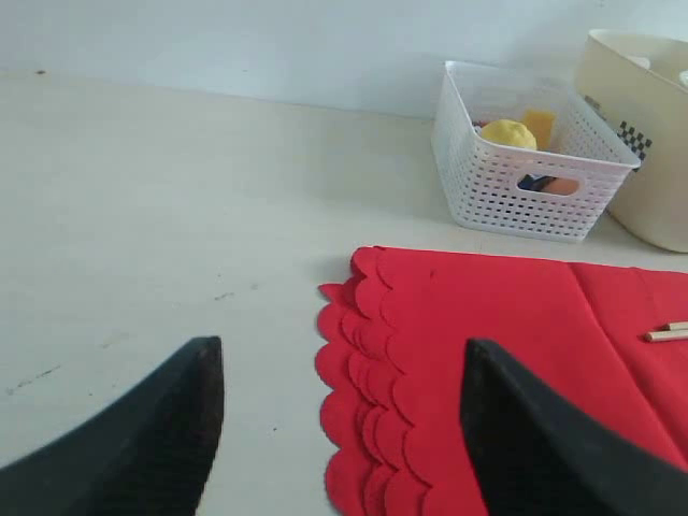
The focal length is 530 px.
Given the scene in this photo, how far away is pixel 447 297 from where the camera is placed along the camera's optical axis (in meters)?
0.394

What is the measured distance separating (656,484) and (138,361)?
30.1 centimetres

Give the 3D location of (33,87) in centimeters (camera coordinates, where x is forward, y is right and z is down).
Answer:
(58.3, -33.6, -16.0)

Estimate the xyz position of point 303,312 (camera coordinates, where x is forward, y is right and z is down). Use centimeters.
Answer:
(37.0, -2.7, 5.5)

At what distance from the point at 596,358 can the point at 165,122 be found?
46.3 centimetres

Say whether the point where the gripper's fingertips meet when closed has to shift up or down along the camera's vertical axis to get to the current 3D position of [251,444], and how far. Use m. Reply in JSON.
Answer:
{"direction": "down", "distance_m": 0.081}

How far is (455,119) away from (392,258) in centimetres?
18.5

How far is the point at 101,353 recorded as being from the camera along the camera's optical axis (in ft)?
1.042

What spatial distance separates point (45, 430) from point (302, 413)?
133 mm

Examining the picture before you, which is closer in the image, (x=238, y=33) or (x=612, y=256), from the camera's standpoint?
(x=612, y=256)

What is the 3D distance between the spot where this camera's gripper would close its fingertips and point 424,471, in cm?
19.6

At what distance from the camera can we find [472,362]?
0.361 feet

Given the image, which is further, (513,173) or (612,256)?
(612,256)

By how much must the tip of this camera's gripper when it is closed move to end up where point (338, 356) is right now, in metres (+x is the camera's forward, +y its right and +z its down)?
(0.222, -0.004, 0.047)

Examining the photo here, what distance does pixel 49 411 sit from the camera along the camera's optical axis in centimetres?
28.3

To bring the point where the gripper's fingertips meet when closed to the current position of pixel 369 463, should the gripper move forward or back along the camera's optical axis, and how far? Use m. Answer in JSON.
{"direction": "forward", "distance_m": 0.166}

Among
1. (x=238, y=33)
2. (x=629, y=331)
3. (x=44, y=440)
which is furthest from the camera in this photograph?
(x=238, y=33)

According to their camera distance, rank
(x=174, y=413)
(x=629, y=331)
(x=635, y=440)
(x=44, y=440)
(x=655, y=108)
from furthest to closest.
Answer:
(x=655, y=108), (x=629, y=331), (x=635, y=440), (x=44, y=440), (x=174, y=413)

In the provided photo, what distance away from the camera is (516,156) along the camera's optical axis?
437mm

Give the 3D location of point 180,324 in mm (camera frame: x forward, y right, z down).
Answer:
(344, -105, 58)

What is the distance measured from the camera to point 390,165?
0.570 meters

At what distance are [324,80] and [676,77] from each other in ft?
1.376

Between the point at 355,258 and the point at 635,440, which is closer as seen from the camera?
the point at 635,440

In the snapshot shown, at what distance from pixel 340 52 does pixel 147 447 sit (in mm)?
602

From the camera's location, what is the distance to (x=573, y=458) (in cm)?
7.2

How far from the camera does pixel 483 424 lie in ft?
0.344

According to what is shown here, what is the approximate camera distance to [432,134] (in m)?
0.623
